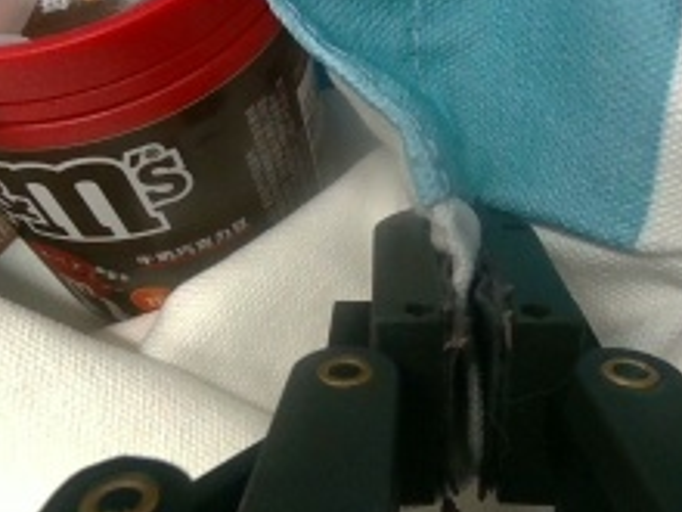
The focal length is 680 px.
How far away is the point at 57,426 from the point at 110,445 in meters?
0.015

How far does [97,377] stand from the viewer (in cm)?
10.9

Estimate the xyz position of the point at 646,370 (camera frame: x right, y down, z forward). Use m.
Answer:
(0.031, 0.012, 0.067)

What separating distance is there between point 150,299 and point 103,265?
0.49 inches

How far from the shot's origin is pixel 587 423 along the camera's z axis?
0.207 ft

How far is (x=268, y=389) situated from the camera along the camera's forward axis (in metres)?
0.107

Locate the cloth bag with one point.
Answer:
[531,38]

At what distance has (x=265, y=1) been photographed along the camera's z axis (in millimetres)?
93

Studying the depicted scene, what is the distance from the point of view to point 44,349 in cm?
11.0

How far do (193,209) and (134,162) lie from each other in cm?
1.4

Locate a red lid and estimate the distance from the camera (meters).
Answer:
[63,100], 0.087 meters

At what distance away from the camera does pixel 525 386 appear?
7.2cm

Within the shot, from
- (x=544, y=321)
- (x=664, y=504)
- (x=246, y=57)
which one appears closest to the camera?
(x=664, y=504)

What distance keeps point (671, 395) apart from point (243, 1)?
0.072m

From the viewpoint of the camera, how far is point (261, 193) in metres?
0.118

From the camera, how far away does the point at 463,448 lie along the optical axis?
3.10 inches

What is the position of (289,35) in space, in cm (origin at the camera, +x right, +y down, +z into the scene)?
(-0.8, -3.5, 10.6)

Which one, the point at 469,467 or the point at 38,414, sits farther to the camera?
the point at 38,414

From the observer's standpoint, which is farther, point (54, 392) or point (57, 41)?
point (54, 392)
